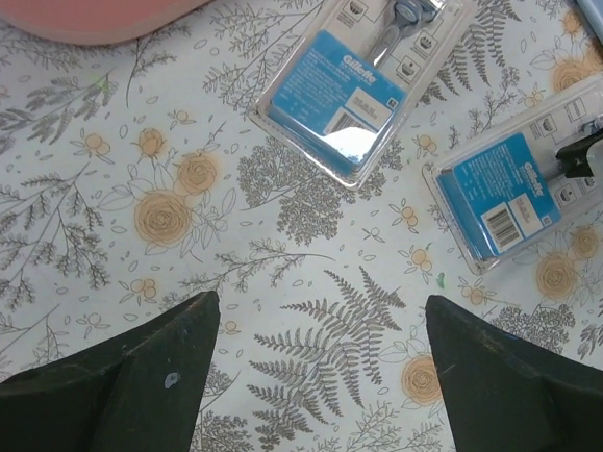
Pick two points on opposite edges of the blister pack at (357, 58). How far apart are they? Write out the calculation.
Real size ≈ 10.3 cm
Edge pixels: (309, 26), (418, 99)
Size in pixels = √((418 − 309)² + (99 − 26)²) = 131 px
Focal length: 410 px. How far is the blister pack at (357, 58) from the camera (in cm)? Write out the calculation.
Depth = focal length × real size ÷ size in pixels = 410 × 10.3 ÷ 131 = 32.2 cm
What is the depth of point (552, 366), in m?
0.082
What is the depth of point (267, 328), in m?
0.307
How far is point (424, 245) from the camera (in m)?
0.331
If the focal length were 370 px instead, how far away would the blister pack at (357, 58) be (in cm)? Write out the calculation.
Depth = focal length × real size ÷ size in pixels = 370 × 10.3 ÷ 131 = 29.1 cm
